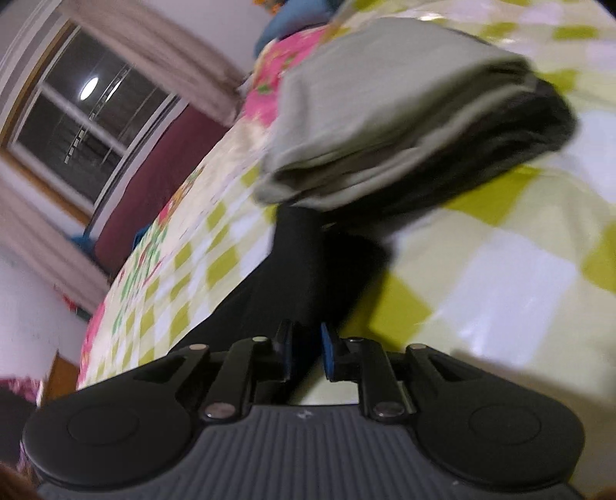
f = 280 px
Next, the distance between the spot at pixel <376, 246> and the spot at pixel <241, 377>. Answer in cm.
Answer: 14.5
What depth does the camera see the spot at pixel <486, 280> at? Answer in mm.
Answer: 127
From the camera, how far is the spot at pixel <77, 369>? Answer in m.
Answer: 1.330
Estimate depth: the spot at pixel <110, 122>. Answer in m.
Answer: 1.890
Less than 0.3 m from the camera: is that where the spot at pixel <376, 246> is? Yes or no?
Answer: yes
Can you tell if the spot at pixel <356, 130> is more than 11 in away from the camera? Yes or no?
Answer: no
